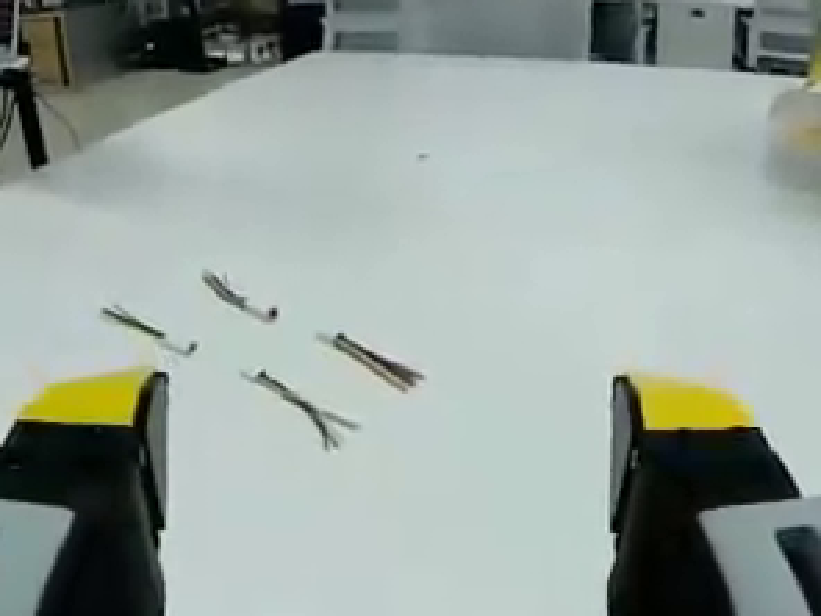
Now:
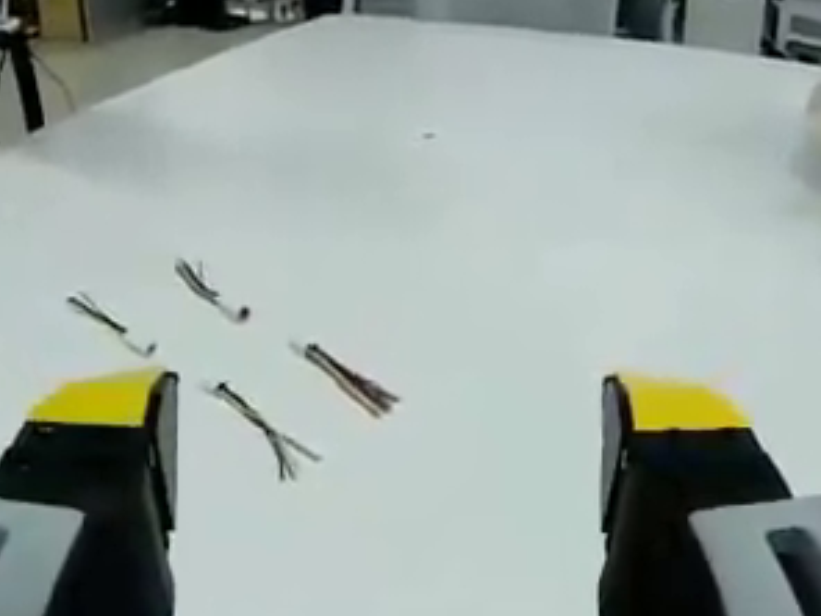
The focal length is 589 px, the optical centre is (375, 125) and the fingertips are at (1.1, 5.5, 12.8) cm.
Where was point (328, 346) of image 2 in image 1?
[353, 335]
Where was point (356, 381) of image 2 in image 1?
[383, 363]
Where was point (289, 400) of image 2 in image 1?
[322, 383]
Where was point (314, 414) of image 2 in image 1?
[347, 393]
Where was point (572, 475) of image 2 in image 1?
[582, 455]
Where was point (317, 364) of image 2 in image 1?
[345, 351]
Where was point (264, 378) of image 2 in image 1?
[297, 366]
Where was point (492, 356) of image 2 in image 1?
[500, 339]
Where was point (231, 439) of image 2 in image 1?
[269, 420]
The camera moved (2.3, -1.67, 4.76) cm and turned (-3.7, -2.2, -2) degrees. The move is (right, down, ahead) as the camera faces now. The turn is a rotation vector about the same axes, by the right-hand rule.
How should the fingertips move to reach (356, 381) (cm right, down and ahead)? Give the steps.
Match in image 1: (383, 363)
Lens distortion: significant, but it mostly cancels in the depth
Corrected for the turn = (383, 363) rotated by (3.7, 2.2, 2) degrees = (398, 321)
Parallax in y = 321 - 381 = -60 px
Pixels from centre = 321 - 125 = 196 px
Depth = (focal length * move down - pixels from centre * move ahead) / parallax = (589 * (-1.67) - 196 * 4.76) / (-60) = (-983.63 - 932.96) / (-60) = -1916.59 / (-60) = 31.9 cm
Right of the camera ~ -1.1 cm
Down from the camera ~ 14.9 cm
From the fingertips = (right, down, depth) - fingertips = (-1.1, 14.9, 31.9) - (1.1, 5.5, 12.8) = (-2.2, 9.4, 19.1) cm
Would the fingertips close on that exact spot? no
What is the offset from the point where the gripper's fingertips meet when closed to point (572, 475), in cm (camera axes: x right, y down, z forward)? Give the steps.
Match in image 1: (582, 455)
Lens distortion: too large to triangulate
Depth ~ 23.8 cm
Right of the camera ~ 9.6 cm
Down from the camera ~ 17.1 cm
From the fingertips = (right, down, depth) - fingertips = (9.6, 17.1, 23.8) - (1.1, 5.5, 12.8) = (8.5, 11.6, 11.0) cm
Would the fingertips close on that exact spot? no
